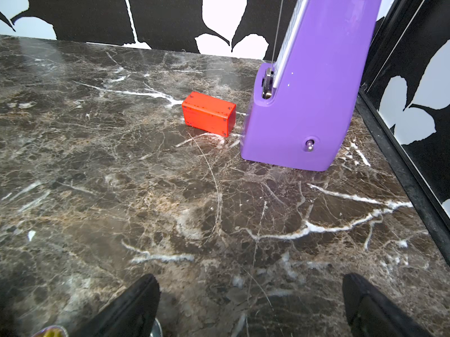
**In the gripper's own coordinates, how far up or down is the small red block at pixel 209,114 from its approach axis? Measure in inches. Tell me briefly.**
Shift 2 in up.

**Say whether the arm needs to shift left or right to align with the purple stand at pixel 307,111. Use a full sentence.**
With respect to the fingers, the purple stand at pixel 307,111 is located on the right.

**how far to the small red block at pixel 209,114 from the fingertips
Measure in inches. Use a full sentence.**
The distance from the fingertips to the small red block at pixel 209,114 is 7 in.

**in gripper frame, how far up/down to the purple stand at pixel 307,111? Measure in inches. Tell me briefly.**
Move 2 in up.

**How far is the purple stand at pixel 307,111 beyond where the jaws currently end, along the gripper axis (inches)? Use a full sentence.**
The axial distance from the jaws to the purple stand at pixel 307,111 is 5 in.

